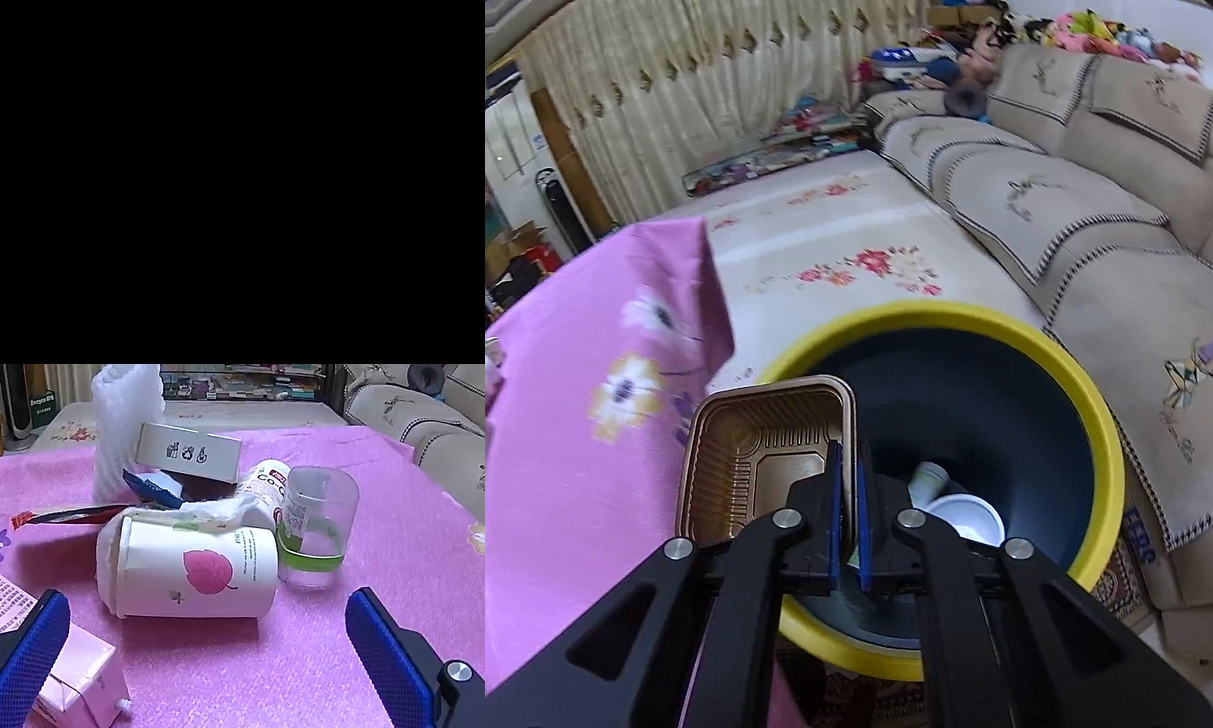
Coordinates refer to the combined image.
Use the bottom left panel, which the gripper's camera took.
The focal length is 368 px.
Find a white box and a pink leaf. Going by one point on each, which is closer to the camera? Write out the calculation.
White box: at (189, 454), depth ~ 24.9 cm
Pink leaf: at (194, 569), depth ~ 18.1 cm
Depths: 18.1 < 24.9
Answer: pink leaf
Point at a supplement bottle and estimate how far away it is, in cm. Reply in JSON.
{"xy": [267, 486], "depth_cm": 26.8}
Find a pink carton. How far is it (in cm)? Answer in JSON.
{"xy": [79, 672], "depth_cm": 13.1}
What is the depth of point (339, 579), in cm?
24.5
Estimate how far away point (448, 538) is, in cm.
28.3
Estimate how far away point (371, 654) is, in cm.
8.7
